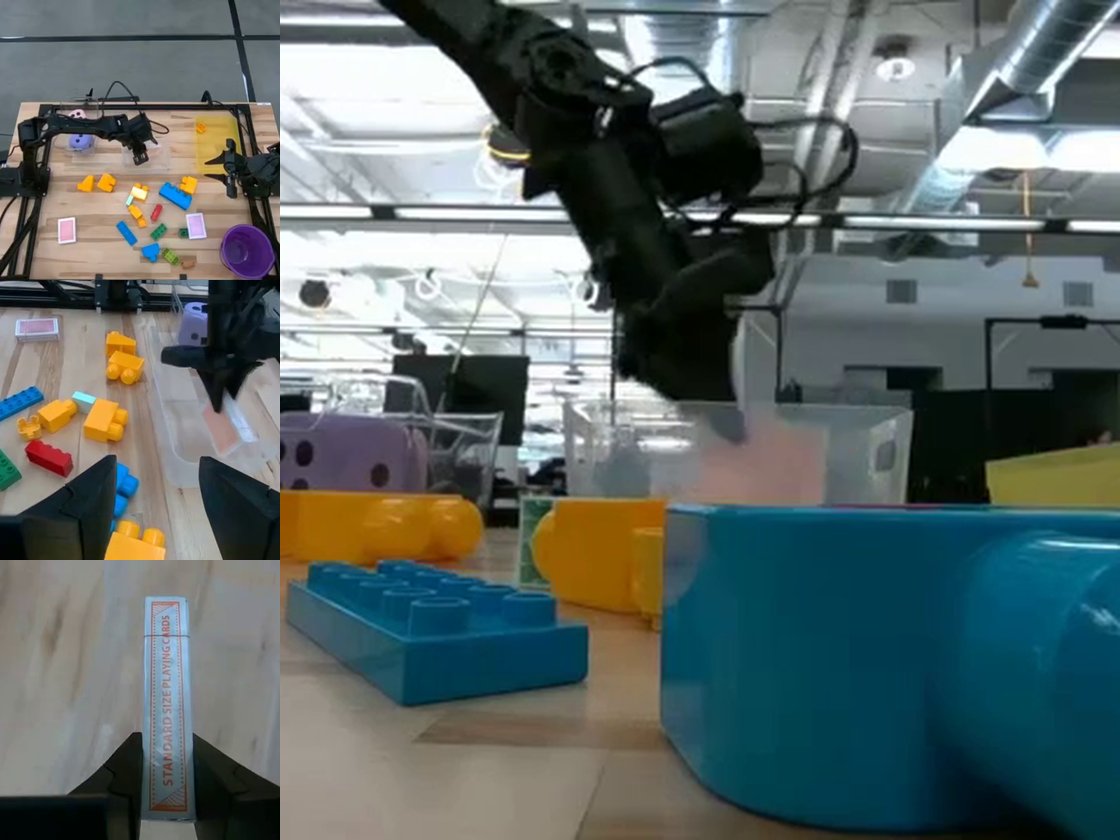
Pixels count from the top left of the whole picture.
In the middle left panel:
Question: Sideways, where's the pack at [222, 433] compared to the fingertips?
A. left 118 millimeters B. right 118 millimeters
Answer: B.

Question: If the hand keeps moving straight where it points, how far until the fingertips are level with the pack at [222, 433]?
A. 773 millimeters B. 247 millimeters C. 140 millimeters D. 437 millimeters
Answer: B.

